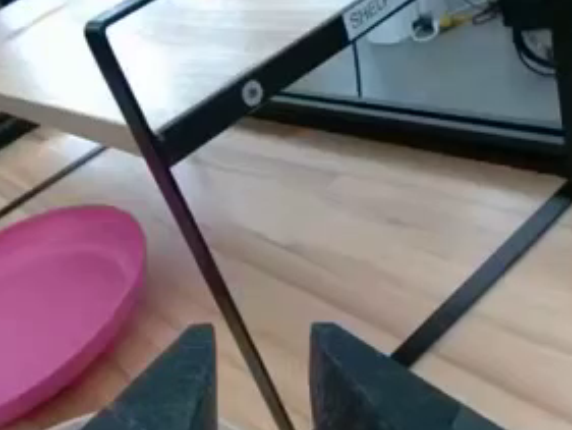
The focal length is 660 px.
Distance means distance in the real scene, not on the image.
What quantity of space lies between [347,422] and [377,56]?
3197 mm

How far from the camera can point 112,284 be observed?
40.5 cm

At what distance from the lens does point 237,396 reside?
30.9 cm

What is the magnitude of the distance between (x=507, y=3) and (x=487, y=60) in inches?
9.76

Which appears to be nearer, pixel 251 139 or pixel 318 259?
pixel 318 259

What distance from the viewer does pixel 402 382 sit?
84 mm

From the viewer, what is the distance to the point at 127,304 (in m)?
0.36

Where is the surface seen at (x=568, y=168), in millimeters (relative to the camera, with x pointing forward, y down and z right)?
(353, -23, 142)

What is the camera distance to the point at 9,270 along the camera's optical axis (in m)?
0.46

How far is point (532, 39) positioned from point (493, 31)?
0.910 ft

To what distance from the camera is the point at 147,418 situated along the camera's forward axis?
0.226ft

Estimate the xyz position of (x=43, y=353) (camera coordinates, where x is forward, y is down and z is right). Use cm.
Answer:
(36.9, 8.1, -14.2)

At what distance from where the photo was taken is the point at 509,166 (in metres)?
0.40

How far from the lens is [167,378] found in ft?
0.27

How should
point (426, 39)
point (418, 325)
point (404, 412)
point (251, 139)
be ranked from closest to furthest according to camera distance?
point (404, 412)
point (418, 325)
point (251, 139)
point (426, 39)

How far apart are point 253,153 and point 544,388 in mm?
302

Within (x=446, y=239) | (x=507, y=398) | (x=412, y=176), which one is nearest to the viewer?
(x=507, y=398)

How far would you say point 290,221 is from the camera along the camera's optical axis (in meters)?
0.42

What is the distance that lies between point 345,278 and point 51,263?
21.7 cm

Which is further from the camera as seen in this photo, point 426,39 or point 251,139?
point 426,39

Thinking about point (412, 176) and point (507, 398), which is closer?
point (507, 398)

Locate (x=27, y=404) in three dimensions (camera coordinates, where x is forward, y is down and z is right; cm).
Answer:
(31.8, 9.6, -13.2)

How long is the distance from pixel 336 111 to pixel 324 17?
27.0 cm
